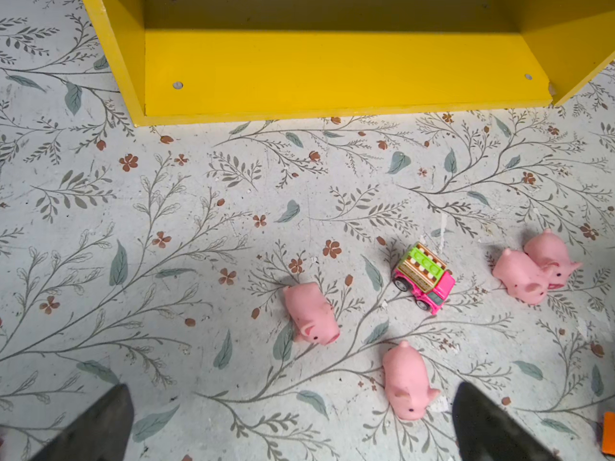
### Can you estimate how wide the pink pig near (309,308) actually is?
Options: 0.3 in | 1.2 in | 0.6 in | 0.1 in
1.2 in

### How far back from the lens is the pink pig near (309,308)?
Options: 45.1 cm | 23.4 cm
23.4 cm

